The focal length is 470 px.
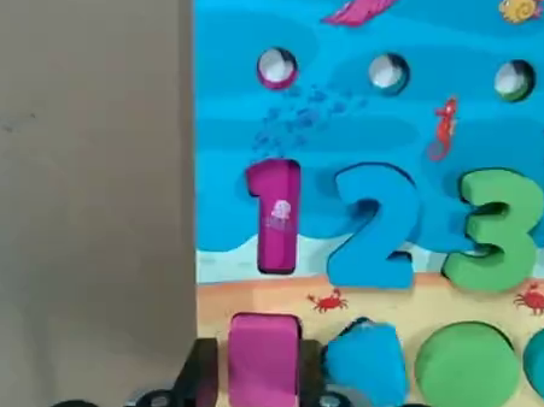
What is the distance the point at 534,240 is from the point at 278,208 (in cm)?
8.5

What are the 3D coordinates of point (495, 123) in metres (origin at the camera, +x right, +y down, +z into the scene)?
(0.068, -0.025, 0.142)

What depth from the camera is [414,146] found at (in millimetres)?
145

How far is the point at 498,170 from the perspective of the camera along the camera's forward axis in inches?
5.65

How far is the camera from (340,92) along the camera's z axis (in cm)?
14.2

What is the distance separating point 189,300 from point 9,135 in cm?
8.1

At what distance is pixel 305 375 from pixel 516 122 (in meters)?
0.099

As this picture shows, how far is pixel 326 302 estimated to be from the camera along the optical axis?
15.9 cm

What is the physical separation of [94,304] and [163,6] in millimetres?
104

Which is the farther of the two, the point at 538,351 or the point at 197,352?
the point at 538,351

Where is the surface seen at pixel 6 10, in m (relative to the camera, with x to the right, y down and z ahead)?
(-0.081, -0.059, 0.144)

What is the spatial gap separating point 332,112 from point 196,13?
5.0 cm

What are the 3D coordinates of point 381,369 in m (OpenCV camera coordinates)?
(0.038, 0.057, 0.158)

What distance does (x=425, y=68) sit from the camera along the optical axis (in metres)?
0.139

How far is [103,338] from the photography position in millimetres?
172

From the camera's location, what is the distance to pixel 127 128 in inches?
5.99

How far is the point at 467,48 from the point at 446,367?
0.105 meters

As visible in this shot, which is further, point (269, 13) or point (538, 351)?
point (538, 351)

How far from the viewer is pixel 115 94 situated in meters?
0.149

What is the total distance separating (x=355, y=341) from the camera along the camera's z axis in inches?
6.19
